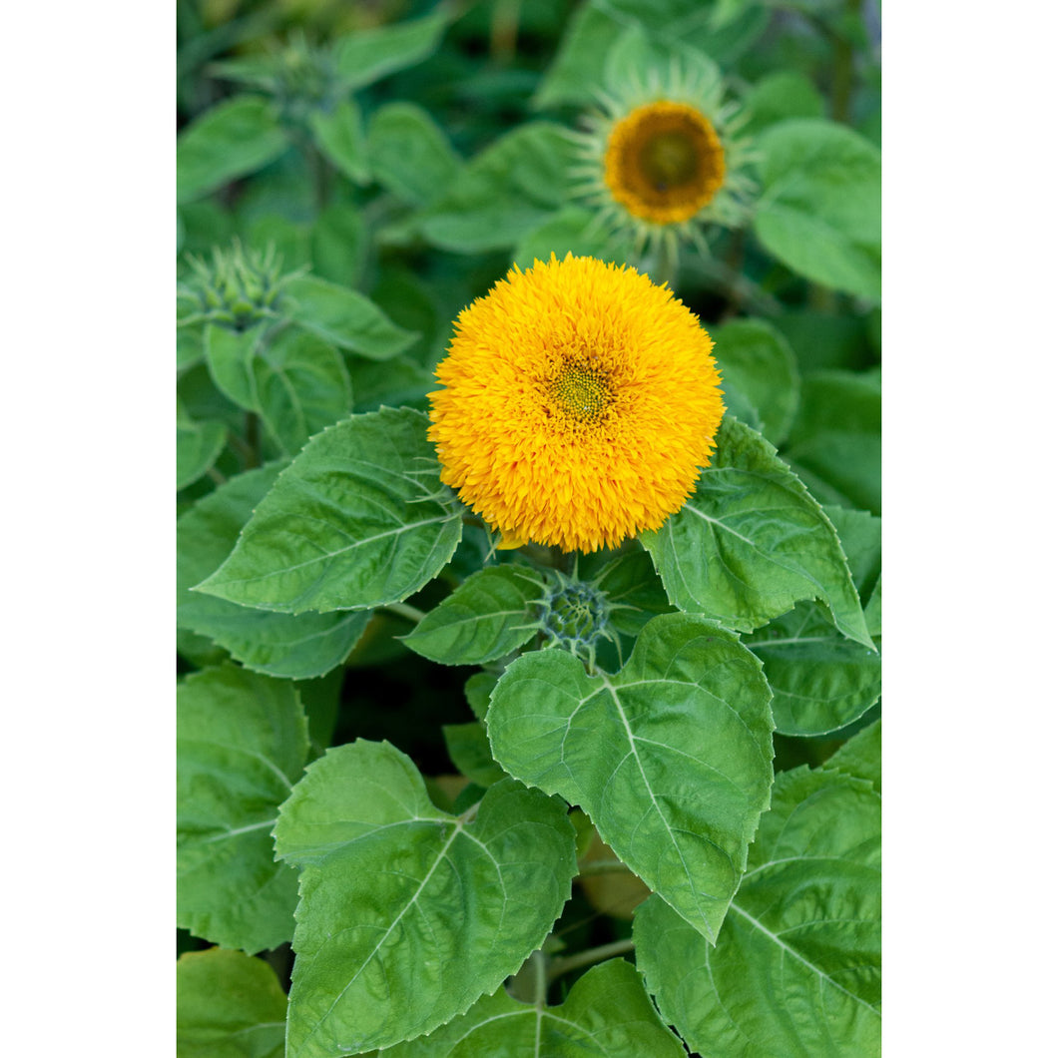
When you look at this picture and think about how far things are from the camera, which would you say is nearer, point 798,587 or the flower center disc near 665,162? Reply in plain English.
Point 798,587 is closest.
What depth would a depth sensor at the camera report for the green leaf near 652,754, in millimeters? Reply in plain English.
The camera is 678 mm from the green leaf near 652,754.
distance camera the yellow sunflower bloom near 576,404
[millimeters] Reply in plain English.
Its depth is about 651 mm.
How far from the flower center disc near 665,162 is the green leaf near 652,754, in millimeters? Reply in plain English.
Looks like 355 mm.
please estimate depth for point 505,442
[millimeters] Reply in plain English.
Estimated at 647 mm.
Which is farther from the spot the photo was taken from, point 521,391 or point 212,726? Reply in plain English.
Point 212,726 is the more distant one.
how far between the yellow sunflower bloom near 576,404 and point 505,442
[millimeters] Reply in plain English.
31 mm or so.
